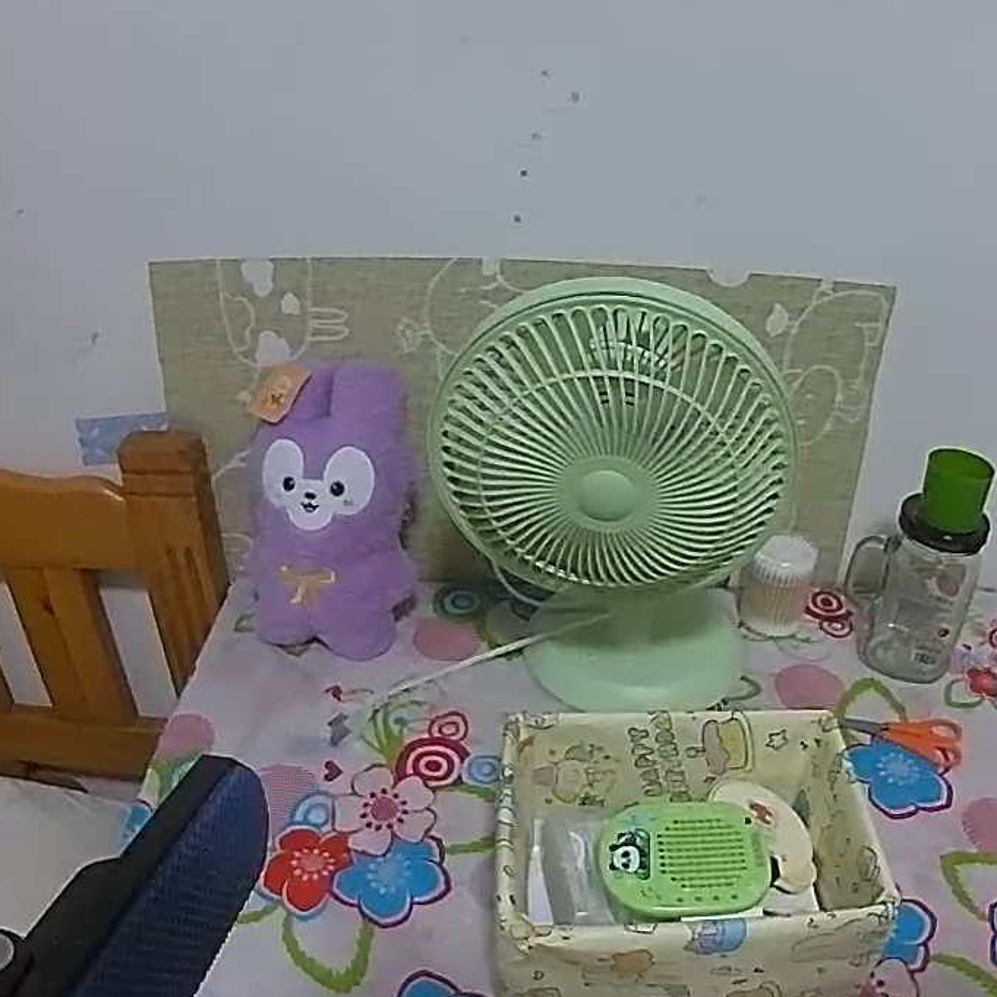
Measure longest side of the purple plush at x=334, y=464. 22.1cm
Give an estimate of the distance between the purple plush at x=334, y=464 and the patterned storage box at x=603, y=762. 29.9cm
Which one is deeper in the image, the patterned storage box at x=603, y=762 or the purple plush at x=334, y=464? the purple plush
From the camera, how far is the green desk fan at x=611, y=431? 48.8cm
